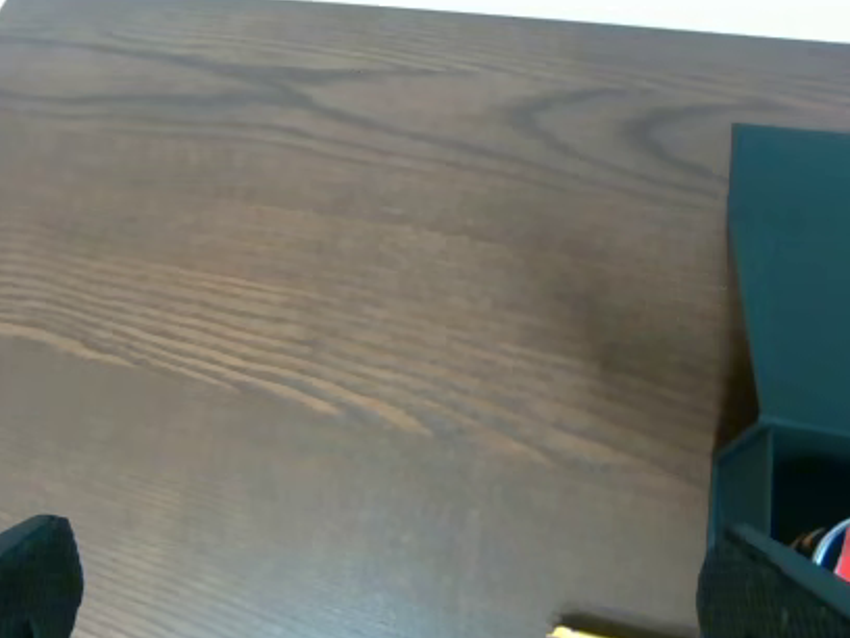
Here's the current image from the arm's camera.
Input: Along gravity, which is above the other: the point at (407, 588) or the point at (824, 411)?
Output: It's the point at (824, 411).
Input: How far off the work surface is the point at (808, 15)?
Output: It's 18 millimetres up.
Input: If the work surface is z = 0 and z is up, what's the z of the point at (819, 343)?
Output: It's 55 millimetres up.
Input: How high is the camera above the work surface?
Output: It's 418 millimetres up.
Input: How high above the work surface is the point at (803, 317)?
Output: Its height is 47 millimetres.
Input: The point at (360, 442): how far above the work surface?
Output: Its height is 0 millimetres.
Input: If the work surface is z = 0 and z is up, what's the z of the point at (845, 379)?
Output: It's 66 millimetres up.
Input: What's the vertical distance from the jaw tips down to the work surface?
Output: The drop is 319 millimetres.
